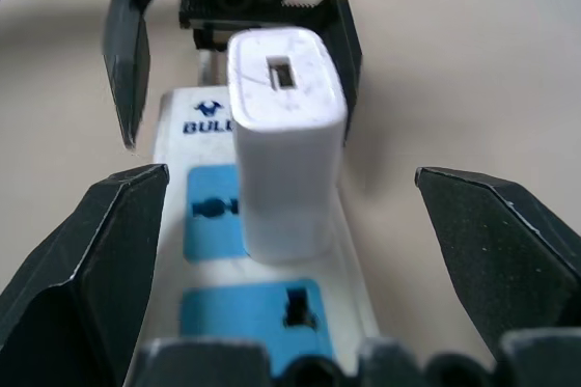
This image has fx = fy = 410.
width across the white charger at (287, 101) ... 2.2 cm
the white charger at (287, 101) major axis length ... 5.8 cm
